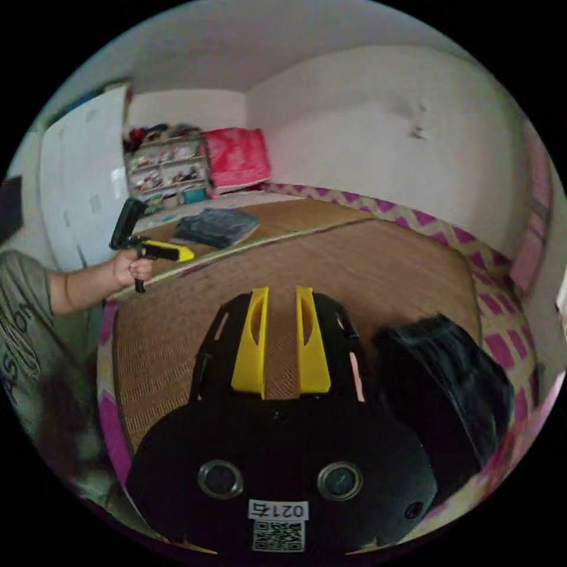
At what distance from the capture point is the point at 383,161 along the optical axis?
4.021ft

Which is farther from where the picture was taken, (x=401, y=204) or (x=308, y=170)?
(x=308, y=170)

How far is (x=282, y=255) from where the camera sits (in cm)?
74.6

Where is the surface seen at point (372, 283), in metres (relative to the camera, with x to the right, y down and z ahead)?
(0.349, -0.014, 0.594)

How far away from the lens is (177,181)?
7.096 feet

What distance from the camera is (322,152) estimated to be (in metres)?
1.686

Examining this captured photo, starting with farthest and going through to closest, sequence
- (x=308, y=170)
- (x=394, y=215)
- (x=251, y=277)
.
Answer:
(x=308, y=170) → (x=394, y=215) → (x=251, y=277)

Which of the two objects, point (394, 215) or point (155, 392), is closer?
point (155, 392)

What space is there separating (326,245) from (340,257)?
138 millimetres

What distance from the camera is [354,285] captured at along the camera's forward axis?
1.900 ft

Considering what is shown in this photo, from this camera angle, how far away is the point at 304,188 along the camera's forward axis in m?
2.151

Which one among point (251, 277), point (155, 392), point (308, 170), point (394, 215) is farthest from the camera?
point (308, 170)

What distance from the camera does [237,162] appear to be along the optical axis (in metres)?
2.232

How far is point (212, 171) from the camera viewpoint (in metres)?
2.143

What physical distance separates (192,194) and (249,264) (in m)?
2.705

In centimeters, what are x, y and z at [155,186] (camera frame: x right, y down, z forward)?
(-214.6, -169.1, 200.1)

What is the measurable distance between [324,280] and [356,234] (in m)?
0.617

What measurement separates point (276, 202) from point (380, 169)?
47.95 inches

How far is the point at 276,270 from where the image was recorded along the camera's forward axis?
0.650 meters

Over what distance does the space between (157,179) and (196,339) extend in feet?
10.311

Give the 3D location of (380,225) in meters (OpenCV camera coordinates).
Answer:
(0.841, -0.521, 1.229)

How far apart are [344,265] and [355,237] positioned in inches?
15.68
